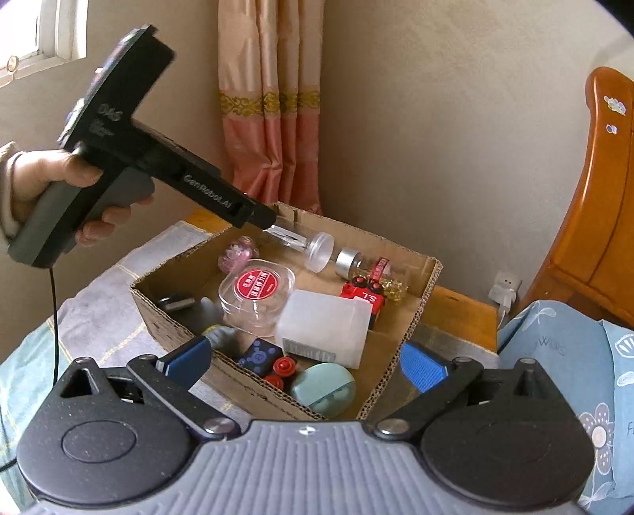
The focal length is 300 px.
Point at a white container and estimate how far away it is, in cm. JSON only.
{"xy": [317, 326], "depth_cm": 26.7}
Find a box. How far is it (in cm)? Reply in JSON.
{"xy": [192, 272], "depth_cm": 33.8}
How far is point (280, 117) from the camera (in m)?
0.61
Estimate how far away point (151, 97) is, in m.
0.51
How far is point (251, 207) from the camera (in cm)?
18.5
